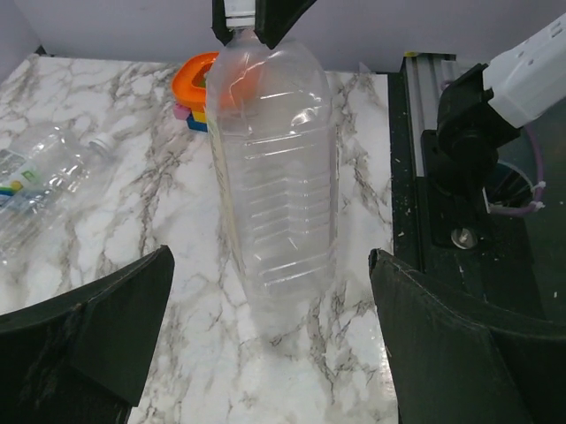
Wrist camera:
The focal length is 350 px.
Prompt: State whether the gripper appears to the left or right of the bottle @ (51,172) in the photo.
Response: Right.

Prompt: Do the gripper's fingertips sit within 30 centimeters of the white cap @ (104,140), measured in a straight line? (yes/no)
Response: No.

